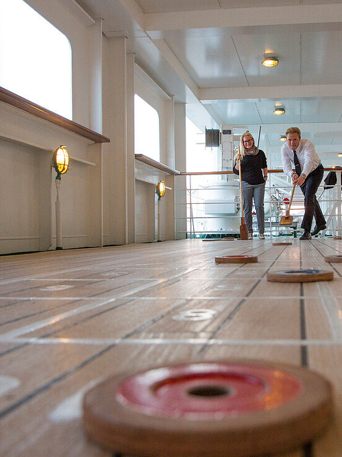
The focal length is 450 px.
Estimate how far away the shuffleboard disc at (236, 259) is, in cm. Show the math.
Edge pixels: (214, 259), (257, 259)
Physical span ≈ 17.0 cm
Apparent span = 257 − 214 = 43 px
Distance = focal length × physical span ÷ apparent span = 450 × 17.0 ÷ 43 = 177.9 cm
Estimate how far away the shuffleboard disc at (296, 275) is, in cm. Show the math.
Edge pixels: (266, 275), (333, 275)
Physical span ≈ 16.9 cm
Apparent span = 333 − 266 = 67 px
Distance = focal length × physical span ÷ apparent span = 450 × 16.9 ÷ 67 = 113.5 cm
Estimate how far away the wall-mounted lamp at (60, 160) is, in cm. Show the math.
Edge pixels: (59, 146), (60, 179)
Physical span ≈ 24.3 cm
Apparent span = √((60 − 59)² + (179 − 146)²) = 33 px
Distance = focal length × physical span ÷ apparent span = 450 × 24.3 ÷ 33 = 331.4 cm
